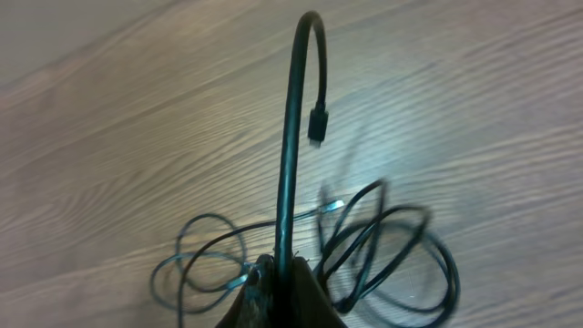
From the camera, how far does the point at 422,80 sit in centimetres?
36.8

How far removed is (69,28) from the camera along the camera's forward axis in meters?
0.483

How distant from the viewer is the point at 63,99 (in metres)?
0.527

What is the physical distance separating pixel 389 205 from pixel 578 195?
0.193 metres

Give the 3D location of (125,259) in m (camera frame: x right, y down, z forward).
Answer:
(-0.251, 0.148, 0.451)

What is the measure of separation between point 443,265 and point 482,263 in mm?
41

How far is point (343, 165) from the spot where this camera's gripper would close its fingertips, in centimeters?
29.7

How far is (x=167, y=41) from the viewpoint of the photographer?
0.481 metres

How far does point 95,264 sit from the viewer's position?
1.523 feet

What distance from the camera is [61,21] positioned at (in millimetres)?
468

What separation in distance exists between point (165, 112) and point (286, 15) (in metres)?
0.237

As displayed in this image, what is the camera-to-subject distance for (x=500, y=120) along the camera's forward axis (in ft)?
1.115

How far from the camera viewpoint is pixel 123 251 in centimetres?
45.3

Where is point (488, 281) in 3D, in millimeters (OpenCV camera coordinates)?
(222, 131, 324)

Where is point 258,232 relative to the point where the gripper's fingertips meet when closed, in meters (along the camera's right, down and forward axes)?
(-0.041, 0.060, 0.305)

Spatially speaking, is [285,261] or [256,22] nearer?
[285,261]

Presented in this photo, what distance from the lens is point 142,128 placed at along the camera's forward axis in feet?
1.548

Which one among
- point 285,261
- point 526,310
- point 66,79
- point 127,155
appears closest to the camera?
point 285,261

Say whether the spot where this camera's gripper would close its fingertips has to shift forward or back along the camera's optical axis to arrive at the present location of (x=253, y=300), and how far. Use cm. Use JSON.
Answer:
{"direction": "back", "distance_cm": 3.1}

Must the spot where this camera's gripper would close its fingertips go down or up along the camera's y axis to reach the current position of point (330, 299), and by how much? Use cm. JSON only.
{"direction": "down", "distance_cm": 13.5}

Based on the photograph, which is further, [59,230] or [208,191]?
[59,230]

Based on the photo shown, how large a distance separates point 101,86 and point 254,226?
36.8cm

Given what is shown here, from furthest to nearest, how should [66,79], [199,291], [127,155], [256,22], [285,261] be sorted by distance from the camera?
[66,79]
[127,155]
[256,22]
[199,291]
[285,261]

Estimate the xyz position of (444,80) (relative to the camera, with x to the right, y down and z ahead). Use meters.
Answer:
(0.192, -0.101, 0.361)

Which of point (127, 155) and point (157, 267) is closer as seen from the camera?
point (157, 267)

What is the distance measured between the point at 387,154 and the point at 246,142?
0.628 feet

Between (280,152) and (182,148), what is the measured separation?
0.155m
